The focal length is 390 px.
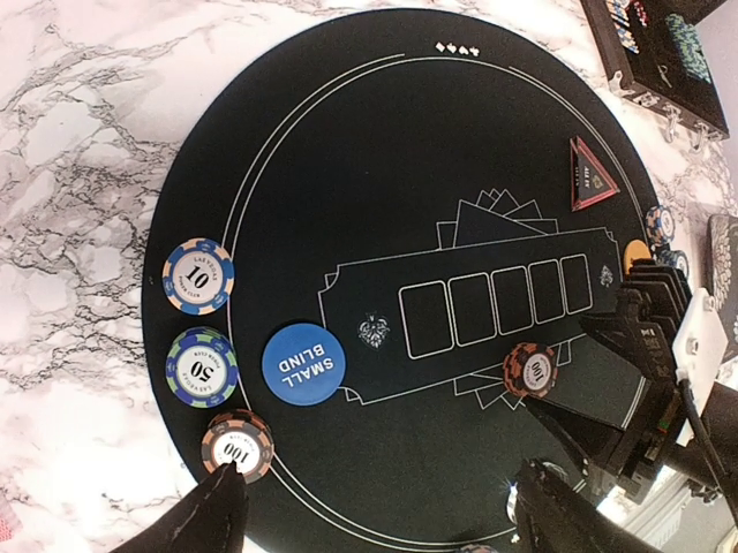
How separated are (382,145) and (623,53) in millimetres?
308

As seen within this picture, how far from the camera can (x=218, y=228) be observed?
21.1 centimetres

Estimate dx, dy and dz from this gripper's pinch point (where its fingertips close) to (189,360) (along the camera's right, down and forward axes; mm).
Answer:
(-100, -13, 94)

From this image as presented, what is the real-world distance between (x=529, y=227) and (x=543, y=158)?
64 mm

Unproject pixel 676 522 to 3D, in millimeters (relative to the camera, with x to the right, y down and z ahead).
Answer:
(422, 335, 363)

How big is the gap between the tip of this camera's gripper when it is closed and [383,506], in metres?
0.17

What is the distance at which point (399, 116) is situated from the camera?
25.0cm

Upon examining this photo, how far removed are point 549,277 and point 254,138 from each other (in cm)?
23.4

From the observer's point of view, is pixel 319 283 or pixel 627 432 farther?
pixel 319 283

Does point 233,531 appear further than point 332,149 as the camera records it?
No

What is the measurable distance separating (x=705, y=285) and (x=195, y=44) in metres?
0.60

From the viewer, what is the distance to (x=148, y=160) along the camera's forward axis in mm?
200

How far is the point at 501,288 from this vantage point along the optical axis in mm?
268

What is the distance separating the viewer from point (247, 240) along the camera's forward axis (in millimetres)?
216

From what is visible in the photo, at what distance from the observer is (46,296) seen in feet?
0.58

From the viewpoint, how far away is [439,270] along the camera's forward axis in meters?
0.25

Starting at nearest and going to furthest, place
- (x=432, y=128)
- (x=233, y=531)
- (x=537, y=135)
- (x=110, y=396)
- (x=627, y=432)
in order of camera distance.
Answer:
(x=233, y=531)
(x=627, y=432)
(x=110, y=396)
(x=432, y=128)
(x=537, y=135)

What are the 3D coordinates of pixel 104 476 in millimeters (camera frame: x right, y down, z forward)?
(-169, 120, 181)

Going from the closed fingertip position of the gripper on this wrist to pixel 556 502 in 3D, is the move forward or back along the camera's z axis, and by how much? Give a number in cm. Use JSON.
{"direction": "back", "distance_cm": 2.5}

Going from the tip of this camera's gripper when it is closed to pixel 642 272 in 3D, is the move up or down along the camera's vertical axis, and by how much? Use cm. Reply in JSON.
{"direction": "up", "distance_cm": 5.8}

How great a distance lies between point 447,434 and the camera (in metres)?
0.25

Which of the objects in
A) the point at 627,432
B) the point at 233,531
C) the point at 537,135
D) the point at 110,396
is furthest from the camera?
the point at 537,135

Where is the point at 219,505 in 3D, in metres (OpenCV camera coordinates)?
(-0.037, 0.052, 0.076)

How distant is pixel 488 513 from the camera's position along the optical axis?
259mm

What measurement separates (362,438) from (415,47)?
0.28 metres

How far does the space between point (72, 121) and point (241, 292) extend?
165mm

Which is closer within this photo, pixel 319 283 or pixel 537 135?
pixel 319 283
